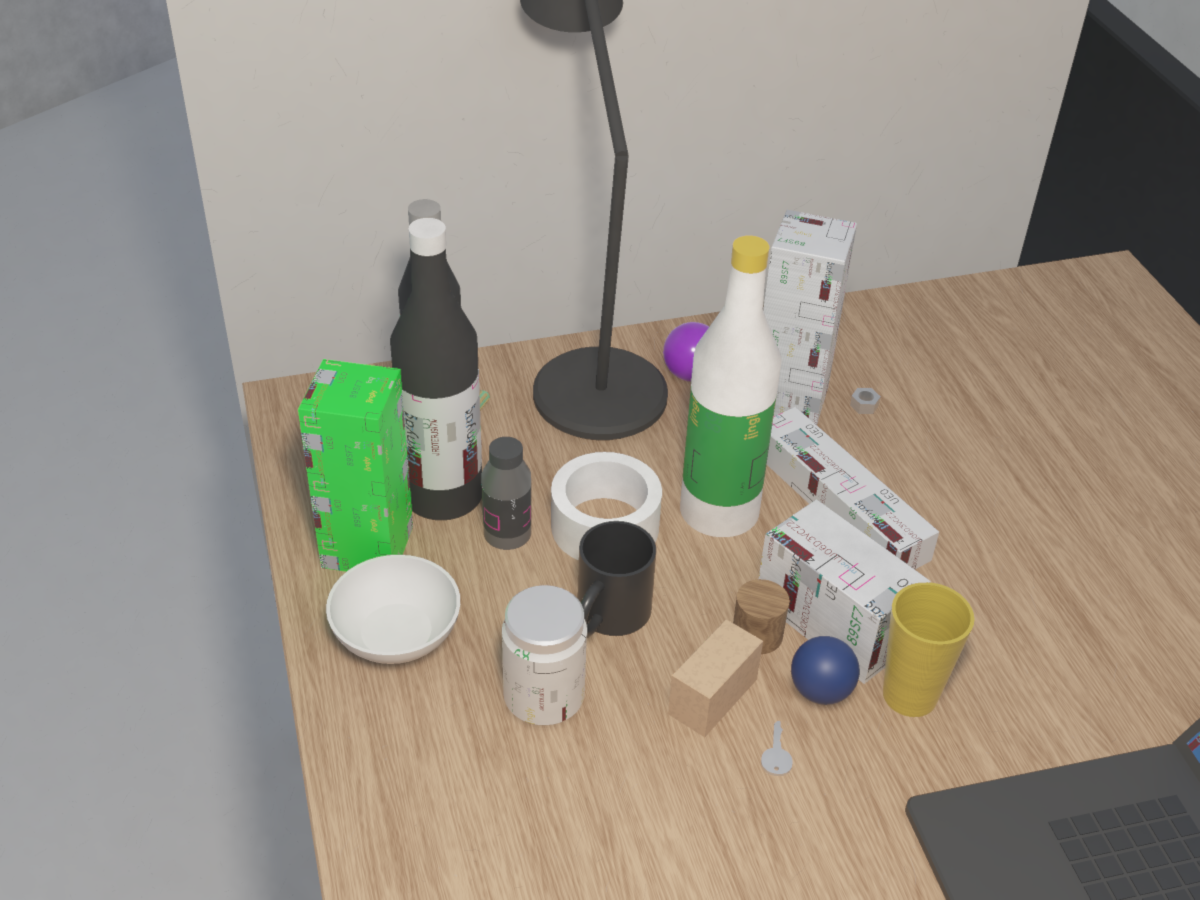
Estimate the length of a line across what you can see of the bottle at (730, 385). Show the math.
Real span ≈ 7.4 cm
Opposite edges: (691, 381), (776, 391)
Apparent span = sqrt((776 - 691)^2 + (391 - 381)^2) = 86 px
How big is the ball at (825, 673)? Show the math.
Real span ≈ 5.5 cm
Opposite edges: (825, 636), (825, 704)
Apparent span = 704 - 636 = 68 px
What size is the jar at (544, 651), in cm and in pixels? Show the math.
Real span ≈ 11.6 cm
Opposite edges: (544, 585), (544, 724)
Apparent span = 724 - 585 = 139 px
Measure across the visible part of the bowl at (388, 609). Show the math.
Real span ≈ 11.2 cm
Opposite edges: (326, 609), (458, 609)
Apparent span = 458 - 326 = 132 px
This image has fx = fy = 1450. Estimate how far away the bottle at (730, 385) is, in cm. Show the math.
Depth = focal length * real span / apparent span = 1450 * 7.4 / 86 = 124.8 cm
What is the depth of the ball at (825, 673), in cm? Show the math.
Depth = focal length * real span / apparent span = 1450 * 5.5 / 68 = 117.3 cm
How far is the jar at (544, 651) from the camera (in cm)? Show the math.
Depth = focal length * real span / apparent span = 1450 * 11.6 / 139 = 121.0 cm
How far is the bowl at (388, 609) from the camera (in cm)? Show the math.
Depth = focal length * real span / apparent span = 1450 * 11.2 / 132 = 123.0 cm
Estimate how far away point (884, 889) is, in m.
1.088
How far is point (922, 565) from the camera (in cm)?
133.6
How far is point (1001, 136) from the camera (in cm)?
184.2
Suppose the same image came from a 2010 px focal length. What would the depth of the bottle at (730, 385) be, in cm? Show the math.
Depth = focal length * real span / apparent span = 2010 * 7.4 / 86 = 173.0 cm
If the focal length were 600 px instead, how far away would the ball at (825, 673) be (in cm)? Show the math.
Depth = focal length * real span / apparent span = 600 * 5.5 / 68 = 48.5 cm
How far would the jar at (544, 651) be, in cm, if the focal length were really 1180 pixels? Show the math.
Depth = focal length * real span / apparent span = 1180 * 11.6 / 139 = 98.5 cm
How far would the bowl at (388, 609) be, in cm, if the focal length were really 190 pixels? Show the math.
Depth = focal length * real span / apparent span = 190 * 11.2 / 132 = 16.1 cm
